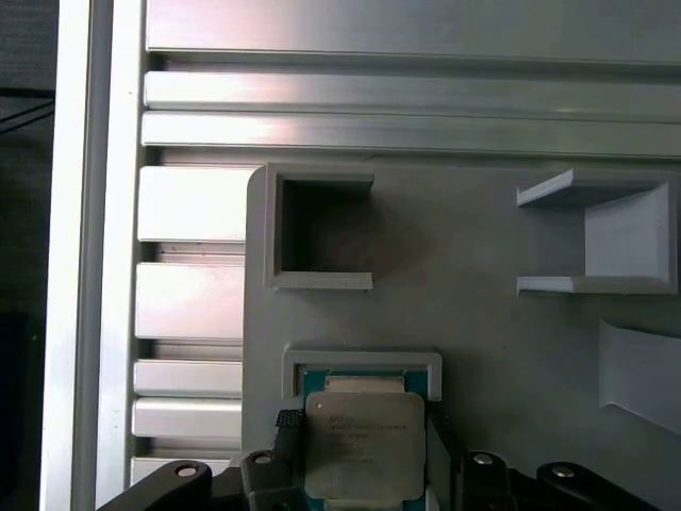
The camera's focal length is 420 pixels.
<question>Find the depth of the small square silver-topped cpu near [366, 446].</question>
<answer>About 14.7 centimetres</answer>
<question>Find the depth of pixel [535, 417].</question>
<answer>About 16.5 centimetres</answer>
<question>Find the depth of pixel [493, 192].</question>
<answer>About 16.8 centimetres</answer>
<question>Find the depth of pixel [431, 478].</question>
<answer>About 13.9 centimetres</answer>
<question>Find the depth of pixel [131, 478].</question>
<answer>About 17.2 centimetres</answer>
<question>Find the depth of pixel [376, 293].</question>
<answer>About 16.6 centimetres</answer>
